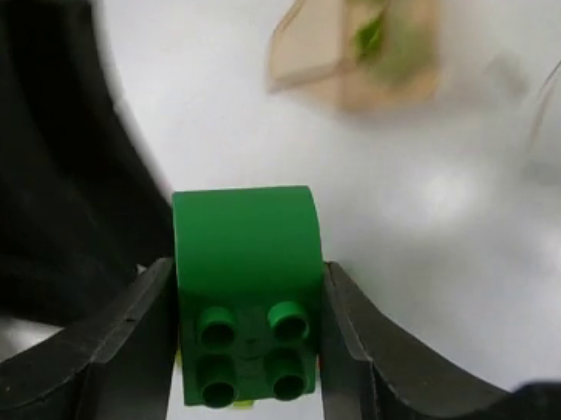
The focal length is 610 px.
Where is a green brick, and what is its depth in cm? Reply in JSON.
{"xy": [249, 260], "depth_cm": 12.6}
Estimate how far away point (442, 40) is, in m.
0.357
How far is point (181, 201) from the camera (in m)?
0.132
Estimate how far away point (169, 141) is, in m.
0.505
